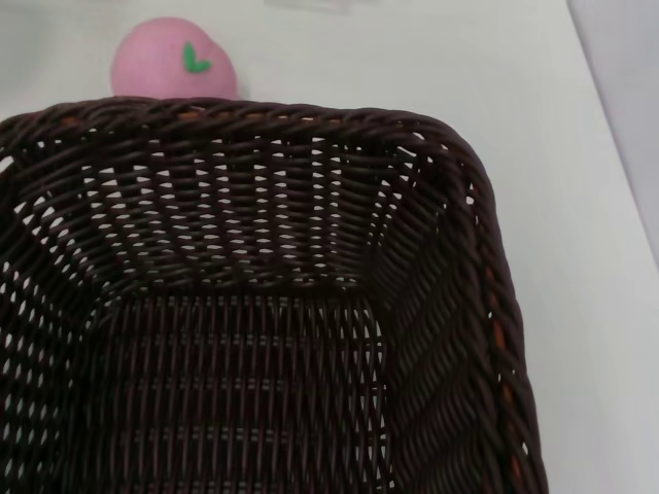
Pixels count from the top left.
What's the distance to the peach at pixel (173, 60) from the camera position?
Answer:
35.1 centimeters
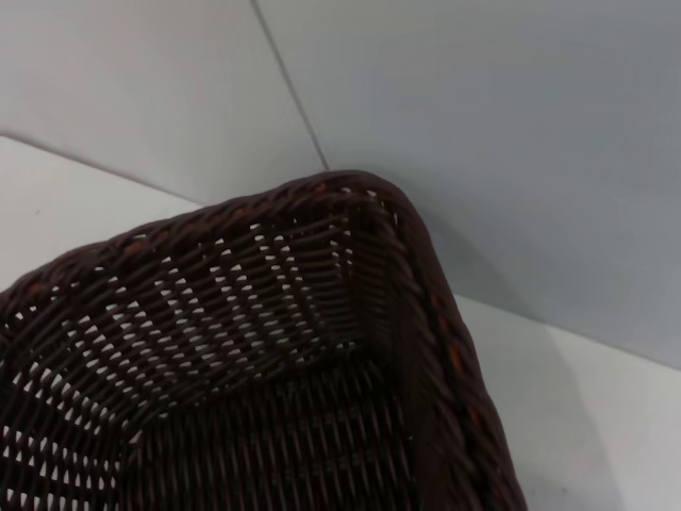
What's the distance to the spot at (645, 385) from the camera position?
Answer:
30.7 centimeters
